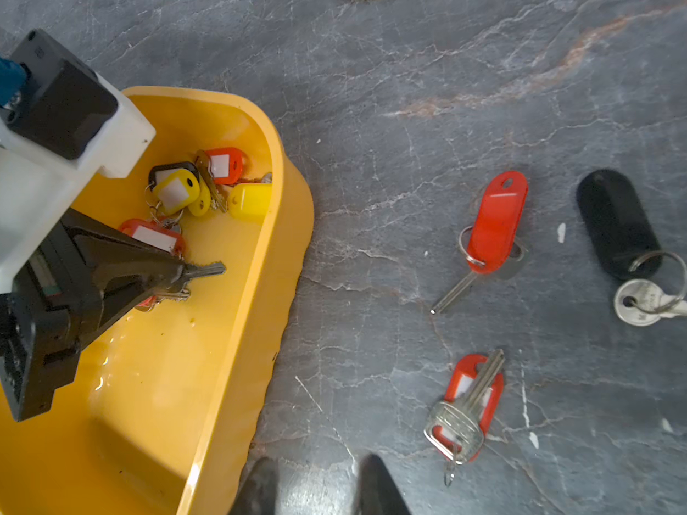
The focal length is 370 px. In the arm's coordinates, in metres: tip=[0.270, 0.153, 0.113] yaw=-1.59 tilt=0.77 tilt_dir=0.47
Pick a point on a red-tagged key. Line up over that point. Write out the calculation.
Red-tagged key: at (227, 156)
Spot straight below the gripper: (405, 400)
Offset right in the picture ≈ -0.111 m
Offset up in the picture ≈ 0.139 m
Picture right, in the arm's axes = (cos(yaw), sin(yaw)) = (cos(-1.59), sin(-1.59)) = (-0.019, -1.000)
Picture up, in the arm's axes = (-sin(yaw), cos(yaw)) = (1.000, -0.019)
Move = offset right × picture right + offset up × picture up = -0.111 × (-0.019, -1.000) + 0.139 × (1.000, -0.019) = (0.141, 0.108) m
Target = tip + move = (0.270, 0.153) + (0.141, 0.108) = (0.411, 0.261) m
Distance to move = √(0.141² + 0.108²) = 0.178 m
Lined up already (within 0.02 m)? 0.178 ≥ 0.02, so no
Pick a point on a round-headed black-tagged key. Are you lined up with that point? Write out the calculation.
Round-headed black-tagged key: at (623, 236)
Spot straight below the gripper: (405, 400)
Offset right in the picture ≈ 0.098 m
Offset up in the picture ≈ 0.071 m
Picture right, in the arm's axes = (cos(yaw), sin(yaw)) = (cos(-1.59), sin(-1.59)) = (-0.019, -1.000)
Picture up, in the arm's axes = (-sin(yaw), cos(yaw)) = (1.000, -0.019)
Move = offset right × picture right + offset up × picture up = 0.098 × (-0.019, -1.000) + 0.071 × (1.000, -0.019) = (0.069, -0.099) m
Target = tip + move = (0.270, 0.153) + (0.069, -0.099) = (0.339, 0.054) m
Distance to move = √(0.069² + (-0.099)²) = 0.121 m
Lined up (within 0.02 m)? 0.121 ≥ 0.02, so no
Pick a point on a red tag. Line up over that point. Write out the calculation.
Red tag: at (491, 241)
Spot straight below the gripper: (405, 400)
Offset right in the picture ≈ 0.046 m
Offset up in the picture ≈ 0.072 m
Picture right, in the arm's axes = (cos(yaw), sin(yaw)) = (cos(-1.59), sin(-1.59)) = (-0.019, -1.000)
Picture up, in the arm's axes = (-sin(yaw), cos(yaw)) = (1.000, -0.019)
Move = offset right × picture right + offset up × picture up = 0.046 × (-0.019, -1.000) + 0.072 × (1.000, -0.019) = (0.071, -0.047) m
Target = tip + move = (0.270, 0.153) + (0.071, -0.047) = (0.341, 0.106) m
Distance to move = √(0.071² + (-0.047)²) = 0.085 m
Lined up already (within 0.02 m)? 0.085 ≥ 0.02, so no
